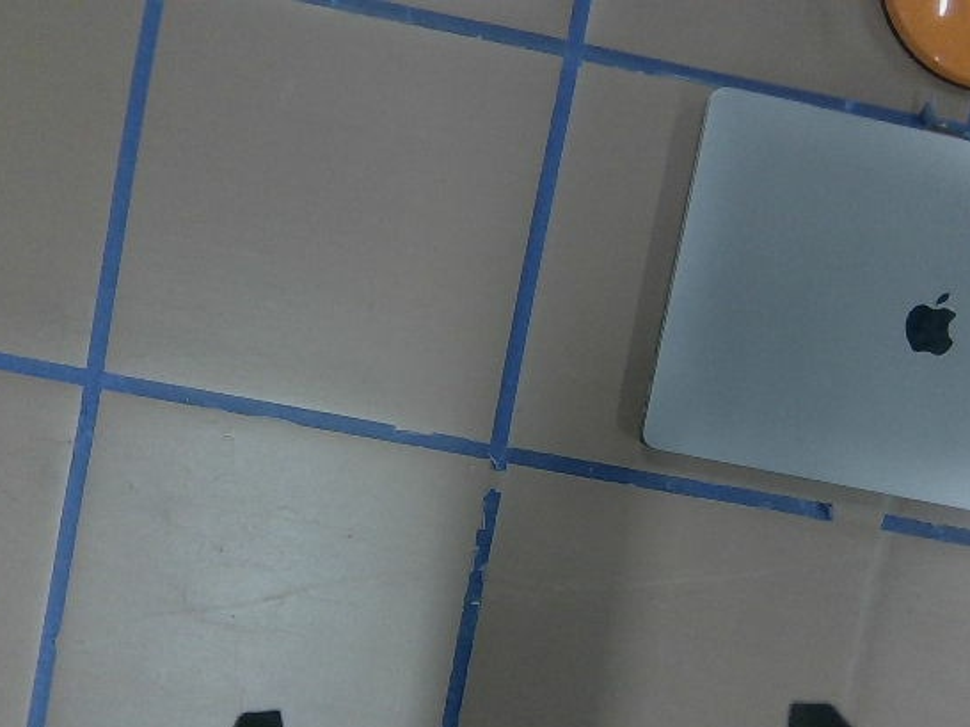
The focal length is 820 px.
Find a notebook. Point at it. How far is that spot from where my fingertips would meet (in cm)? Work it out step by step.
Where the fingertips would meet: at (530, 724), depth ~ 16.0 cm
Notebook: at (846, 329), depth ~ 48.7 cm
Ahead = object depth - fingertip depth = 48.7 - 16.0 = 32.7 cm
Right of the fingertips ~ 21.2 cm
Down from the fingertips ~ -11.5 cm
Total distance = sqrt(ahead**2 + right**2 + down**2) = sqrt(32.7**2 + 21.2**2 + (-11.5)**2) = 40.6 cm
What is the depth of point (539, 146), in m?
0.478
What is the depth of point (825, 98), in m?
0.486
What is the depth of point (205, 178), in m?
0.472
